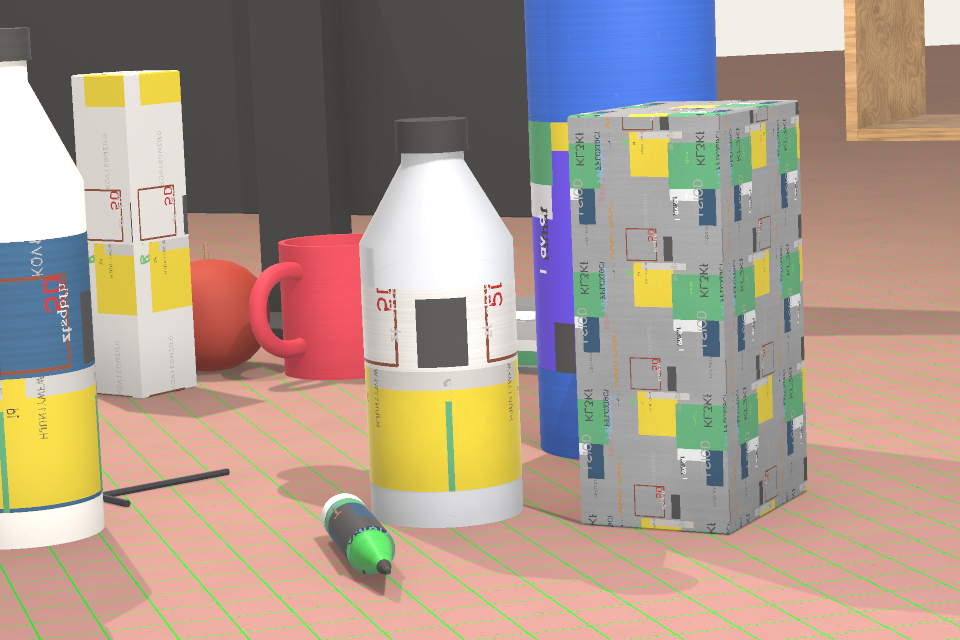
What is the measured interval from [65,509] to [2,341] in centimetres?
7.4

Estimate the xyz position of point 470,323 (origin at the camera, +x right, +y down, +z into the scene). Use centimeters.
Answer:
(-0.4, 0.1, 103.4)

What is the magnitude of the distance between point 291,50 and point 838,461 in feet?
1.99

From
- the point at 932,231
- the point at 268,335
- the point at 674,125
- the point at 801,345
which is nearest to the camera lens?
the point at 674,125

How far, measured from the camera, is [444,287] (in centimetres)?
103.0

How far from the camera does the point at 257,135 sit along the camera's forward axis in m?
1.65

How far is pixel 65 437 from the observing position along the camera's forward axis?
3.410ft

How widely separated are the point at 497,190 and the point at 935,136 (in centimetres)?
158.5

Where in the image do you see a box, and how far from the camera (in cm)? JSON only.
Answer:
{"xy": [688, 313], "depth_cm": 100.3}

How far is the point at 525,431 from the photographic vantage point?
1.25 m

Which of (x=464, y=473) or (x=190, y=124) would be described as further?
(x=190, y=124)

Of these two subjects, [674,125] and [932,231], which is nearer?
[674,125]

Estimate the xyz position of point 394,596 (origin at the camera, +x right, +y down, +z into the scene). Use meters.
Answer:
(-0.031, 0.101, 0.931)

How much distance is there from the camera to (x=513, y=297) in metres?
1.05

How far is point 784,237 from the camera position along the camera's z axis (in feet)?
3.45

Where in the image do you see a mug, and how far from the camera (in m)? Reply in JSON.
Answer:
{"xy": [314, 307], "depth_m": 1.434}

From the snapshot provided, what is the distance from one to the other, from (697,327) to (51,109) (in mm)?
865

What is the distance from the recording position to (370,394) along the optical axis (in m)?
1.05

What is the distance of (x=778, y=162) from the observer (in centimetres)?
104.4
